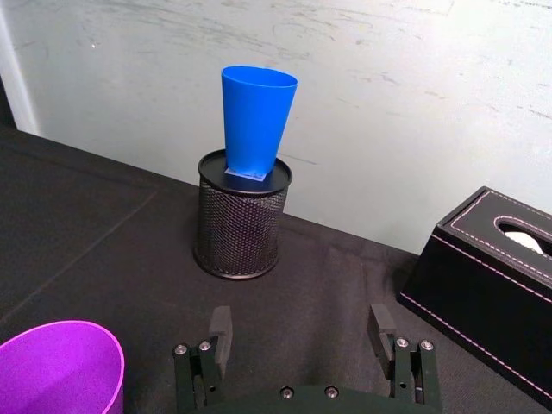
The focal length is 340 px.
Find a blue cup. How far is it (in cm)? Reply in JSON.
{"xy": [257, 94], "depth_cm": 25.3}
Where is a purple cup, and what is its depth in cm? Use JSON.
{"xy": [62, 366], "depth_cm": 18.9}
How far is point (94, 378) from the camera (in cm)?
19.5
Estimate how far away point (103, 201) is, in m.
0.393
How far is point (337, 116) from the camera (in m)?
0.610
